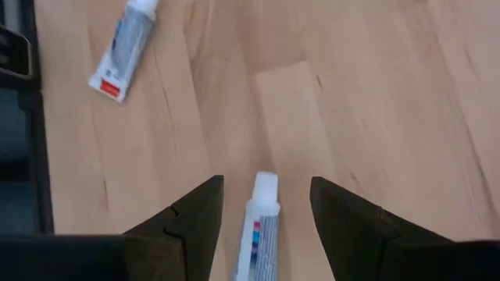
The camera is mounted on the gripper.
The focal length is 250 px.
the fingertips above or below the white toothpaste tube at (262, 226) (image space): above
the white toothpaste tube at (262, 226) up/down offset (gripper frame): 6 centimeters down
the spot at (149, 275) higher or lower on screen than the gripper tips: lower
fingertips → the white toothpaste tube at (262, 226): 7 centimeters
